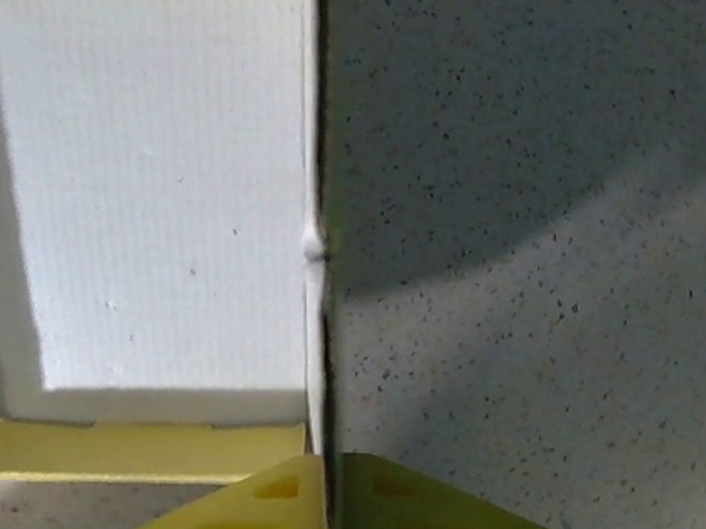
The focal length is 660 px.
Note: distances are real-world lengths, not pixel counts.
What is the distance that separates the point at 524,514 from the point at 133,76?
270 mm

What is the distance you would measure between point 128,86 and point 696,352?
1.031 feet

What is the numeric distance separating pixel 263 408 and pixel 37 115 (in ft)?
0.456

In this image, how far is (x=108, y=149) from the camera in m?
0.230

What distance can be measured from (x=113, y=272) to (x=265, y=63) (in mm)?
96

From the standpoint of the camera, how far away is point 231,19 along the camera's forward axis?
21.5 centimetres

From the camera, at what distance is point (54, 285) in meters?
0.246

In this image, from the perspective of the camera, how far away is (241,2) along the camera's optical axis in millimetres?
212

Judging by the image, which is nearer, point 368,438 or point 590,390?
point 368,438

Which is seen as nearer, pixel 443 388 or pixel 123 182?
pixel 123 182

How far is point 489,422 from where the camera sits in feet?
1.083

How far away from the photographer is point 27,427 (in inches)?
10.21

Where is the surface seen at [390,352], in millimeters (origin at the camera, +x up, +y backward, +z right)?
(-42, -320, 17)

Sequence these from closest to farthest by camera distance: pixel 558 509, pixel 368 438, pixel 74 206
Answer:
1. pixel 74 206
2. pixel 368 438
3. pixel 558 509

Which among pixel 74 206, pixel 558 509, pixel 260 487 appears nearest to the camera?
pixel 260 487

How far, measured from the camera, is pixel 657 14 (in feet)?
1.206

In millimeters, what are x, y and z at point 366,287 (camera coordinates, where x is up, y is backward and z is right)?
(-11, -320, 6)

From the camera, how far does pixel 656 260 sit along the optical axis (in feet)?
1.173

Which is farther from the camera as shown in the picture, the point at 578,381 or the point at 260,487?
the point at 578,381

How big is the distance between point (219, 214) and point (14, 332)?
95 millimetres

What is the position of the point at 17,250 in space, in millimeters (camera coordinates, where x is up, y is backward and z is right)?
(5, -241, -126)

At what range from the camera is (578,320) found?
13.57 inches

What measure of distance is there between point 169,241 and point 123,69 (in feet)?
0.206
